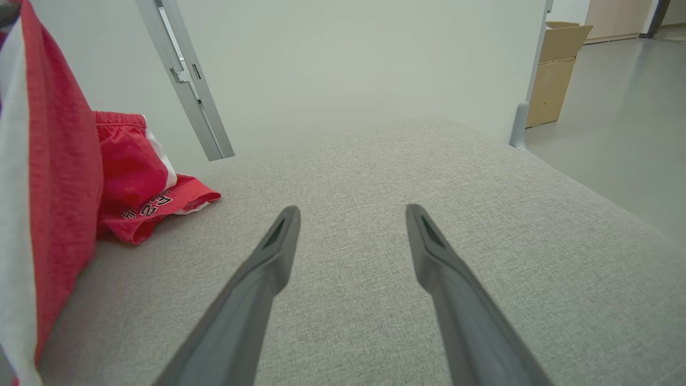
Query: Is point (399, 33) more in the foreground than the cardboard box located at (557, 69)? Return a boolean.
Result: True
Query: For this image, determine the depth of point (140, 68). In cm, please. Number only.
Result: 61.1
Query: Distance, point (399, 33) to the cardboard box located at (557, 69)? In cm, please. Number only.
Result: 99.6
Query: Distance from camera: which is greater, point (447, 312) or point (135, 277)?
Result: point (135, 277)
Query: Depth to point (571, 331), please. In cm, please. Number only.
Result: 16.9
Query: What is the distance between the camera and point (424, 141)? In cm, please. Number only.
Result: 41.9
